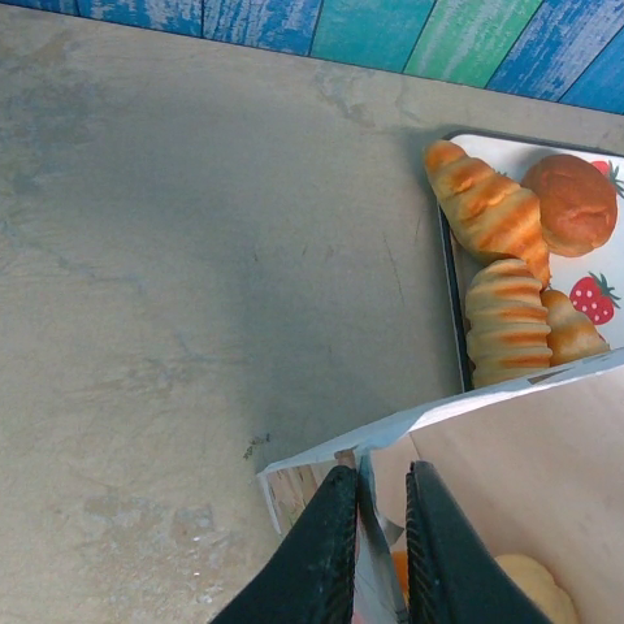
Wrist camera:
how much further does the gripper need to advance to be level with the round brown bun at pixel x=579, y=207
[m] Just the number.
0.360
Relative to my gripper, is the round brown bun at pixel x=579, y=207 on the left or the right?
right
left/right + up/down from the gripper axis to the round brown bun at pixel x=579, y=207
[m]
right by 0.171, then down by 0.044
